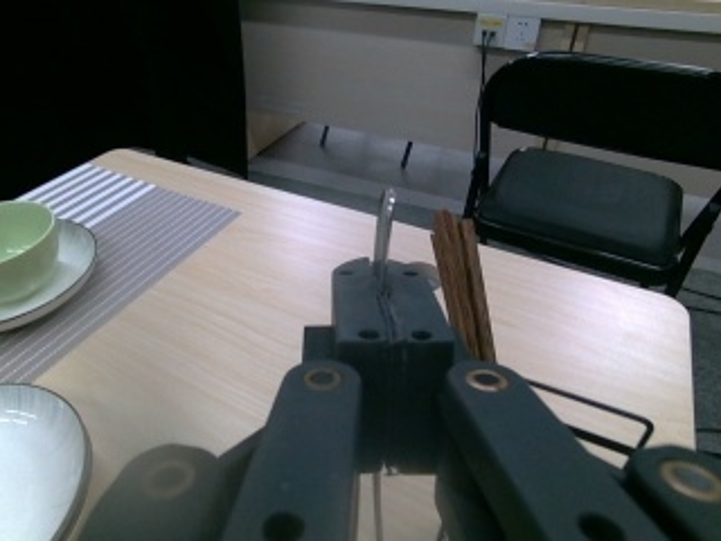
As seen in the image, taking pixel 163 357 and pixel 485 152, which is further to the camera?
pixel 485 152

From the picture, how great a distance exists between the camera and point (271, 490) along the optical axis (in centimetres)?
5.0

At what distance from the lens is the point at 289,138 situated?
2.317 metres

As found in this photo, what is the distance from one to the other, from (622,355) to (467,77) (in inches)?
49.38

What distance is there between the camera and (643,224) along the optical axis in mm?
1012

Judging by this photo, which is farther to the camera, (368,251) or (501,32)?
(501,32)

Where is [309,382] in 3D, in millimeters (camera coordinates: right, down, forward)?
(-7, 16, 70)

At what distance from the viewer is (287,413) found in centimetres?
6.3

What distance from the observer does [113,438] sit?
368mm

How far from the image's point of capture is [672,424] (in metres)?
0.391

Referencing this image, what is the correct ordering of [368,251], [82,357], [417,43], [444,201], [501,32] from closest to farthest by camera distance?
[82,357] → [368,251] → [501,32] → [417,43] → [444,201]

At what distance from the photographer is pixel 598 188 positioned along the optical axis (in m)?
1.118

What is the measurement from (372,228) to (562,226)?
568 millimetres

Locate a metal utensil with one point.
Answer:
(384, 226)

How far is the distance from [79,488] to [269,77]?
177.8 cm

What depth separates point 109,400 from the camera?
395 mm

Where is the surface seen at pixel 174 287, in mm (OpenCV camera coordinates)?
(-196, 18, 504)

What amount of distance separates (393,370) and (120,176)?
0.720m
